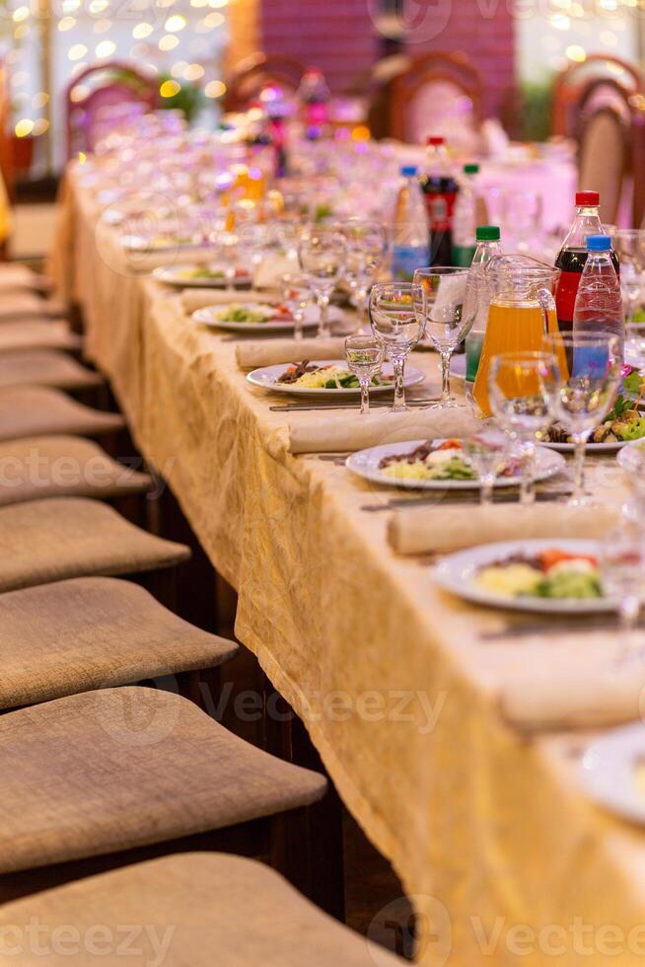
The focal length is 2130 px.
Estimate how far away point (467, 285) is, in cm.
277.5
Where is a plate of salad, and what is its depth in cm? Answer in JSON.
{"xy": [439, 465], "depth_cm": 241.5}
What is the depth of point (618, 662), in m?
1.95
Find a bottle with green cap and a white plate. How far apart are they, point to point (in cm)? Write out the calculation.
Bottle with green cap: at (479, 294), depth ≈ 277.6 cm
White plate: at (388, 450), depth ≈ 251.6 cm
Gap in the image plane ≈ 24.3 cm
Depth gap = 277.6 - 251.6 = 26.0 cm
Total distance = sqrt(gap in the image plane^2 + depth gap^2) = sqrt(24.3^2 + 26.0^2) = 35.6 cm
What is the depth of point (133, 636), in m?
2.86
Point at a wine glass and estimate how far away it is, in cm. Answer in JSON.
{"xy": [583, 391], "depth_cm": 227.8}
